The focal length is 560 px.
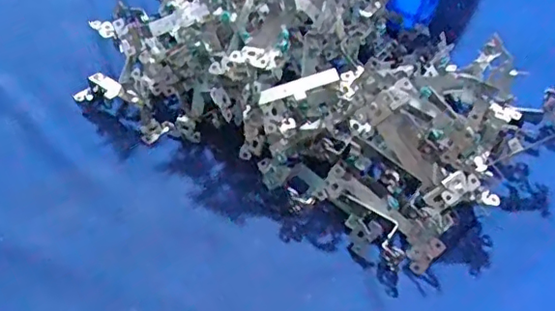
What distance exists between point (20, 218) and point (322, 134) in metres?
0.254

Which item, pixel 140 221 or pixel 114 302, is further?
pixel 140 221

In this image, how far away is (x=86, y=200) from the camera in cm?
46.2

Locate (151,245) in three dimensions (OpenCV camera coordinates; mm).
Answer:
(-99, 71, 438)

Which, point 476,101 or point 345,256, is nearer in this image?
point 345,256

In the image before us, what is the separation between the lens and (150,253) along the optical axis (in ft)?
1.424

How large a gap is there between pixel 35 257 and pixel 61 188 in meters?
0.066

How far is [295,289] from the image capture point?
42.9 cm

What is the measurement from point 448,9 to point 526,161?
0.789 feet

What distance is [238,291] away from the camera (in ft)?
1.397

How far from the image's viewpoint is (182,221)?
45.9 centimetres

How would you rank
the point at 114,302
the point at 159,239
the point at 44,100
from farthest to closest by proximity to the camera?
1. the point at 44,100
2. the point at 159,239
3. the point at 114,302

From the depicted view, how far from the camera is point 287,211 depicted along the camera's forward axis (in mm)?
470

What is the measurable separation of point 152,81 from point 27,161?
13.2cm

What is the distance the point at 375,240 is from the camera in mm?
442

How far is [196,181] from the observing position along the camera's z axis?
0.487 metres

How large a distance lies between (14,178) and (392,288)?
324 mm

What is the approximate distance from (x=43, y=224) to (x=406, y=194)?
0.293 m

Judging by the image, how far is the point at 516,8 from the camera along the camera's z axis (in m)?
0.840

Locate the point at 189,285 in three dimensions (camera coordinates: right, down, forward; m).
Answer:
(-0.067, 0.098, 0.422)

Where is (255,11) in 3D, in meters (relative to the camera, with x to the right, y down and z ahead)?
(-0.020, -0.131, 0.507)

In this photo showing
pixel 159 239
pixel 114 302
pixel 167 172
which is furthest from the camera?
pixel 167 172

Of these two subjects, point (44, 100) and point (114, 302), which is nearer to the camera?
point (114, 302)
